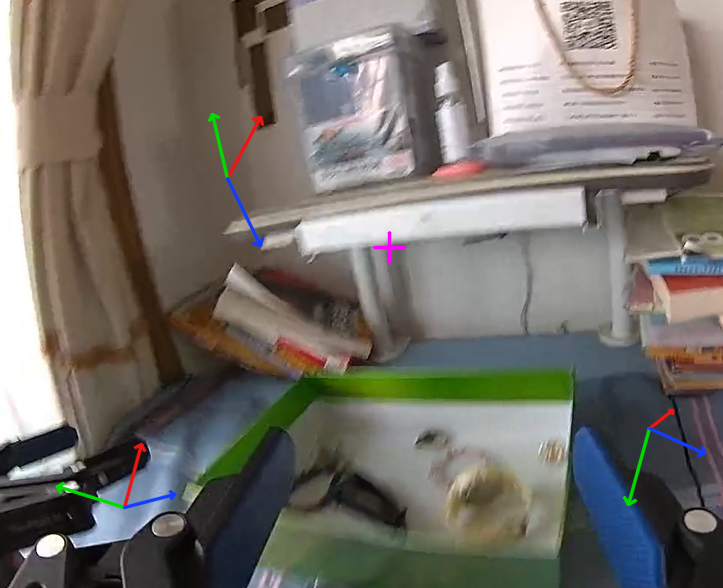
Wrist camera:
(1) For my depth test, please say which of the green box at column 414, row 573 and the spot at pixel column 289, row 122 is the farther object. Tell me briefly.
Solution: The spot at pixel column 289, row 122 is deeper.
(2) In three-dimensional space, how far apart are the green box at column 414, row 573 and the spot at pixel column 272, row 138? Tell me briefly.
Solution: approx 65.8 centimeters
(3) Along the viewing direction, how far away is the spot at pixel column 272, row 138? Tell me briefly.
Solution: It's roughly 71.3 centimeters from the lens.
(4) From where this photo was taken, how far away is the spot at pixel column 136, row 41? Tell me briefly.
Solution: Around 61.2 centimeters.
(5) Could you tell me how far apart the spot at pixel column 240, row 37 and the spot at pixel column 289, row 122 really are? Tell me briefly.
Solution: My estimate is 18.9 centimeters.
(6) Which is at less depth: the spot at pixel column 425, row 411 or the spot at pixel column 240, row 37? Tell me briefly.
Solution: The closer one is the spot at pixel column 425, row 411.
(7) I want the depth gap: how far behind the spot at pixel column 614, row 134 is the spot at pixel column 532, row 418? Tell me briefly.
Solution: Estimated 5.7 centimeters.
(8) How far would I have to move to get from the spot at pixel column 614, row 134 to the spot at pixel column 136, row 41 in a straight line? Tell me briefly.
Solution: About 71.7 centimeters, straight-line.
